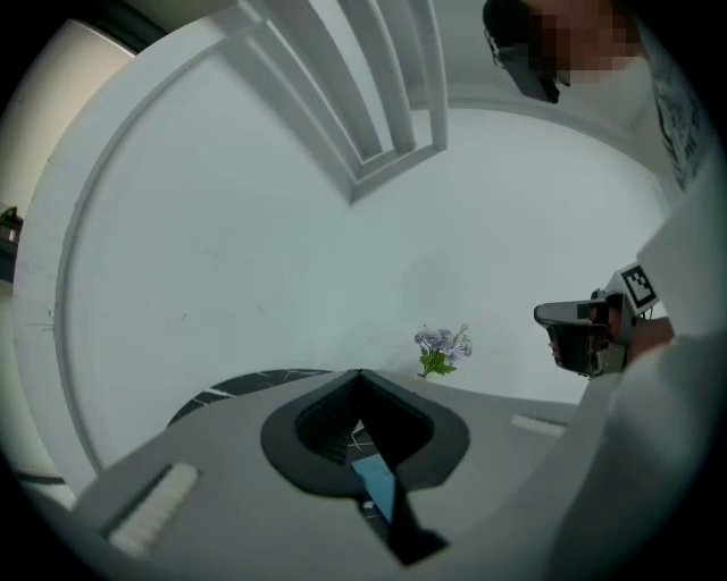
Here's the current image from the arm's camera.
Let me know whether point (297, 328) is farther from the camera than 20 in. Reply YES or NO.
YES

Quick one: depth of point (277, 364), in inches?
Roughly 24.7 in.

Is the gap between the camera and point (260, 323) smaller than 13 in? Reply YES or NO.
NO

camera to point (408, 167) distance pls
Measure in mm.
884 mm or so.

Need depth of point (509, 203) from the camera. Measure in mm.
It's roughly 628 mm from the lens.

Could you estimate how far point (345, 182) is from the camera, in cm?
The camera is 89.7 cm from point (345, 182).

